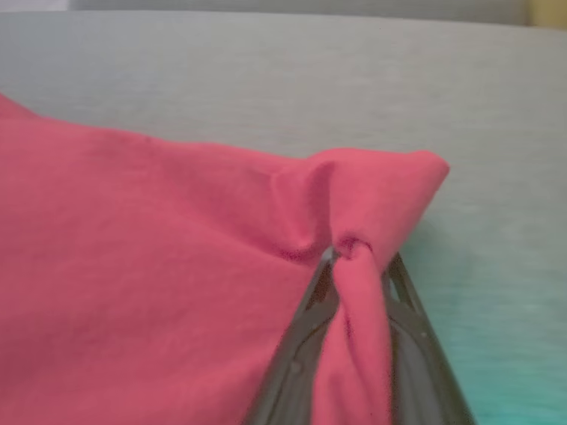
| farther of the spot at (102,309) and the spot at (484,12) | the spot at (484,12) |
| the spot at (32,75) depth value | 22.2 centimetres |
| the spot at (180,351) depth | 9.0 centimetres |
